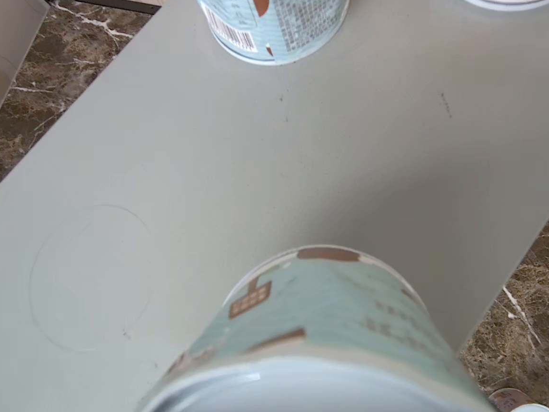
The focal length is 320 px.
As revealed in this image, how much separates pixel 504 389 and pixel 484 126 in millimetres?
414

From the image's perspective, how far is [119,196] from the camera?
0.16m

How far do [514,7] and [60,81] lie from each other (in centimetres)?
76.3

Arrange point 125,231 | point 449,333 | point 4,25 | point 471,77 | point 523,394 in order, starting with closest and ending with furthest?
point 449,333 < point 471,77 < point 125,231 < point 523,394 < point 4,25

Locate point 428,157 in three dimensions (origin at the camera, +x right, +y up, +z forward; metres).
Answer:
(0.067, 0.020, 0.130)

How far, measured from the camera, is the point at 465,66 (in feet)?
0.45

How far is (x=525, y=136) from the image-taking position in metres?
0.12

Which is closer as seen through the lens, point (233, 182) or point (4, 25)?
point (233, 182)

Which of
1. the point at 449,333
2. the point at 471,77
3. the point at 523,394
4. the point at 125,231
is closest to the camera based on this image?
the point at 449,333

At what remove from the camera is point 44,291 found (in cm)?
16.0

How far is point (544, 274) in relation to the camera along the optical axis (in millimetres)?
392

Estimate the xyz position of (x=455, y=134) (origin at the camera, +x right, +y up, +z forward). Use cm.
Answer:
(7.9, 2.9, 12.9)

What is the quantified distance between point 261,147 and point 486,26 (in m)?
0.12

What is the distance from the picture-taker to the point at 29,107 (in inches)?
27.06

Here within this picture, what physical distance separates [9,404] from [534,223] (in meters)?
0.23

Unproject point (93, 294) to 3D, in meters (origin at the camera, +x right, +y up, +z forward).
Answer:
(-0.078, -0.037, 0.154)

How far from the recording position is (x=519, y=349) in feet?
1.24

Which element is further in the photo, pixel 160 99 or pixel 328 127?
pixel 160 99

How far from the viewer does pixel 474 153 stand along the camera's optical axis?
0.12 metres

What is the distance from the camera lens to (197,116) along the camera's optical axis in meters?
0.16

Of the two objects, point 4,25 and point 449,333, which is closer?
point 449,333

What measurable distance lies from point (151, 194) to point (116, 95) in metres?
0.06

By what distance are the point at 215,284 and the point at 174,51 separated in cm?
11.5
